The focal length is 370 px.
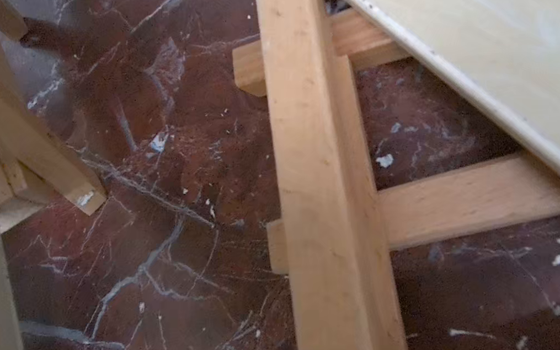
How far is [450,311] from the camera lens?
12.3 centimetres

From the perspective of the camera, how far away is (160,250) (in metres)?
0.194

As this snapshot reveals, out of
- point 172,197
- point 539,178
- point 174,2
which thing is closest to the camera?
point 539,178

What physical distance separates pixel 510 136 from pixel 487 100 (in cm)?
1.7

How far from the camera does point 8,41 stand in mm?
301

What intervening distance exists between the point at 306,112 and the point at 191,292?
4.11 inches

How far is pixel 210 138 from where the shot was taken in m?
0.190

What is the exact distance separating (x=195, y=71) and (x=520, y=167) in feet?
0.519

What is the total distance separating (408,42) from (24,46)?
0.918ft

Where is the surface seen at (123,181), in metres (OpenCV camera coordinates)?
(-0.085, 0.003, 0.215)

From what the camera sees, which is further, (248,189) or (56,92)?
(56,92)

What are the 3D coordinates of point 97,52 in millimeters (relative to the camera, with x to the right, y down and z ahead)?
(-112, -71, 246)

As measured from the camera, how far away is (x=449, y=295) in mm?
124

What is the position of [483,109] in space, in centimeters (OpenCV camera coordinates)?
(6.9, -2.1, 12.0)

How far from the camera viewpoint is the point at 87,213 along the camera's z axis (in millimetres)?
218

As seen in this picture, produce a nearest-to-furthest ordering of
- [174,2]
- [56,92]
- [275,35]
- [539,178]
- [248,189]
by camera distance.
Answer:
[539,178] → [275,35] → [248,189] → [174,2] → [56,92]

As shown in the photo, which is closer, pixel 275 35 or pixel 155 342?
pixel 275 35

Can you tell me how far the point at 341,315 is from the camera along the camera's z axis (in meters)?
0.100

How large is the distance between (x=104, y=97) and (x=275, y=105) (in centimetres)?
14.9

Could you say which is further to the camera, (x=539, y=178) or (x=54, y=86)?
(x=54, y=86)

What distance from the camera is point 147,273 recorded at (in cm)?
19.5

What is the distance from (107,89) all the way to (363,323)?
0.672 feet

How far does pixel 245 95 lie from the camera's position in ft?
0.603
